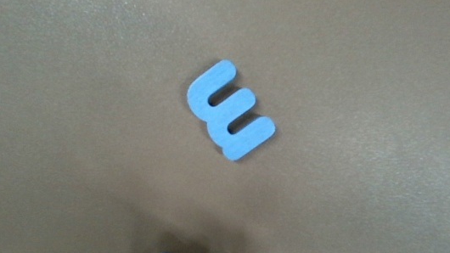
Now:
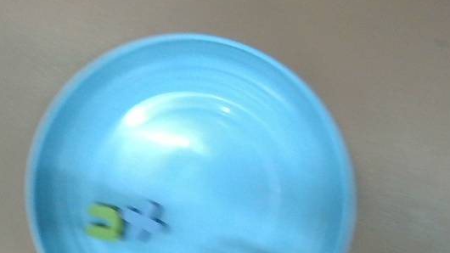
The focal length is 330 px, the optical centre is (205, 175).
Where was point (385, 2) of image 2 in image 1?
out of view
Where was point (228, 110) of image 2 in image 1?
out of view
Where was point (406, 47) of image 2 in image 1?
out of view
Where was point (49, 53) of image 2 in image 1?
out of view
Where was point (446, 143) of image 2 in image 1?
out of view
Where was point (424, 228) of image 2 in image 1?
out of view
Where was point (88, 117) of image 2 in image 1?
out of view
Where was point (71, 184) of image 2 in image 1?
out of view
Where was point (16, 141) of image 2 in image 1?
out of view
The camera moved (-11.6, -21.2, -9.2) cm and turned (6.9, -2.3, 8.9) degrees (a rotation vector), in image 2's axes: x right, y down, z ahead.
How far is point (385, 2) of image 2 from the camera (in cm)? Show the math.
Same point in image 1: out of view, so can't triangulate
Estimated depth ≈ 20.3 cm
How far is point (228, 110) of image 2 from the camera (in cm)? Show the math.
Same point in image 1: out of view, so can't triangulate
Estimated depth ≈ 21.1 cm
